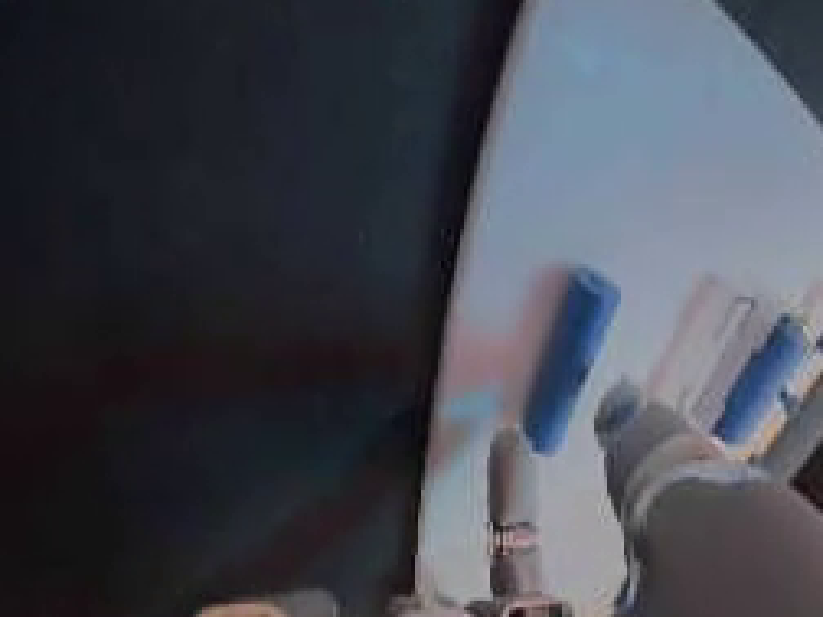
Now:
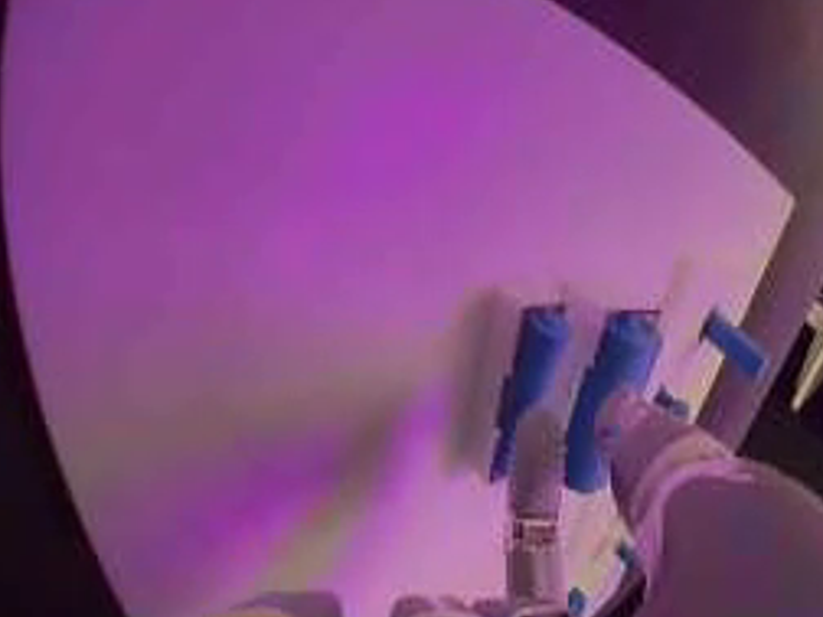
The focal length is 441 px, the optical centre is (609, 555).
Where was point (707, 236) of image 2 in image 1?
out of view
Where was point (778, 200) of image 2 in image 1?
out of view
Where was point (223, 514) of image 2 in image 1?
[526, 367]
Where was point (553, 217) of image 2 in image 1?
[761, 236]
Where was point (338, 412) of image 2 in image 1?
[614, 325]
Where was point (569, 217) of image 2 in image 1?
[768, 238]
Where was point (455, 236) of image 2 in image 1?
[712, 233]
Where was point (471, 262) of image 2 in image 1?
[713, 253]
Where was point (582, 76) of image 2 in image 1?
[801, 148]
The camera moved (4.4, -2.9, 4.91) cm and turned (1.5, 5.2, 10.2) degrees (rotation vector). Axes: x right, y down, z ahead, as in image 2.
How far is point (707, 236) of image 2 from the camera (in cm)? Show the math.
Match in image 1: out of view, so can't triangulate
Depth ≈ 19.0 cm
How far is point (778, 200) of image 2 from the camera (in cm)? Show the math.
Match in image 1: out of view, so can't triangulate
Depth ≈ 24.2 cm
